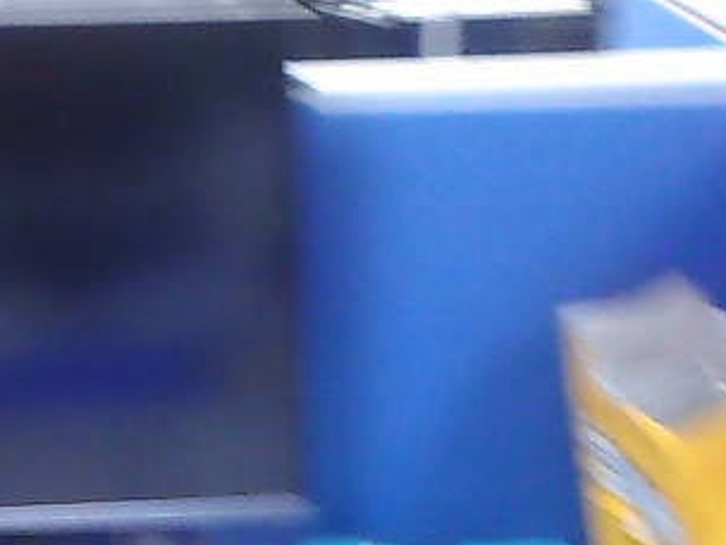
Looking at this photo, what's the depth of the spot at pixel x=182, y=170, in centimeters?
Around 66.7 centimeters
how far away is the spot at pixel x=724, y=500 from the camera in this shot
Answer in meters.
Around 0.687 meters
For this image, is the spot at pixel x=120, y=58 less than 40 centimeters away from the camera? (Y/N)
N
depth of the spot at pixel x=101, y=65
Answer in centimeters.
Around 64.1 centimeters
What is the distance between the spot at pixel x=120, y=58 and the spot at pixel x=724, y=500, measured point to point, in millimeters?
Around 456 millimeters
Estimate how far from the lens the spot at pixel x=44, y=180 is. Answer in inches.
Around 26.4 inches
